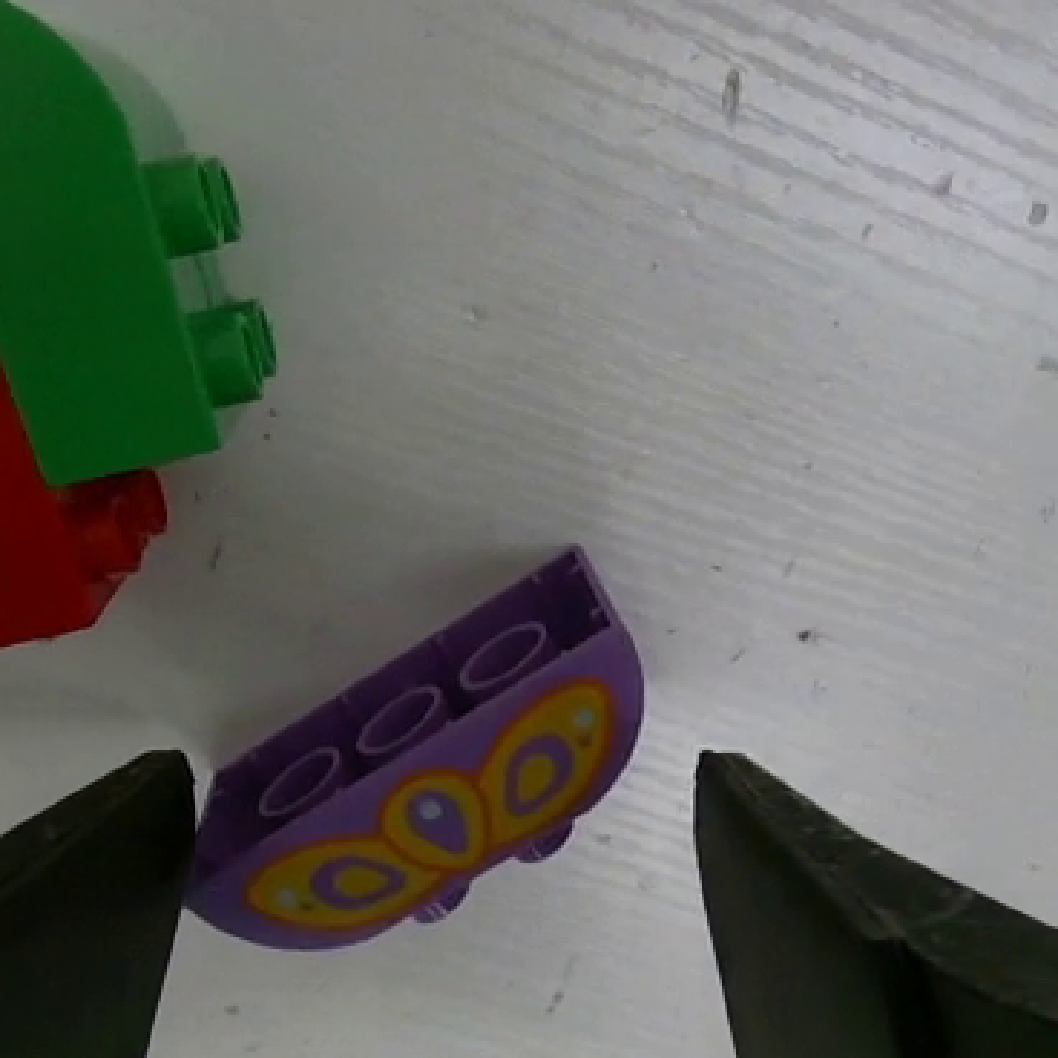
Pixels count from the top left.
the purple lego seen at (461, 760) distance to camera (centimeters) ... 13.4
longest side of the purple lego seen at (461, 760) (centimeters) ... 6.5
